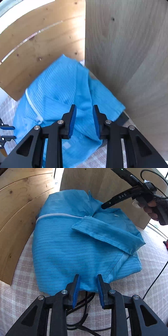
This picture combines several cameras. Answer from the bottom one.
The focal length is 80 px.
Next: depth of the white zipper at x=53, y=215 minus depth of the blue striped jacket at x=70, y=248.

roughly 3.4 centimeters

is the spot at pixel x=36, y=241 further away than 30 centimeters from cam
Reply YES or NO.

NO

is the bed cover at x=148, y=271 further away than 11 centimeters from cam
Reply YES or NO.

YES

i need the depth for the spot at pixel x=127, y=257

roughly 14.8 centimeters

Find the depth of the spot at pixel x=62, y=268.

roughly 12.4 centimeters

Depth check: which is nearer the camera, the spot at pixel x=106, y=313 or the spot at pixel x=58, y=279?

the spot at pixel x=58, y=279

